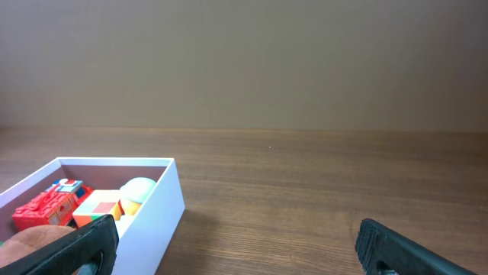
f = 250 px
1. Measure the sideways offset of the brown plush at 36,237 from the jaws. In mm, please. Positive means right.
-195
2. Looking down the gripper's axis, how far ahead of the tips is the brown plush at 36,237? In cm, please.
10
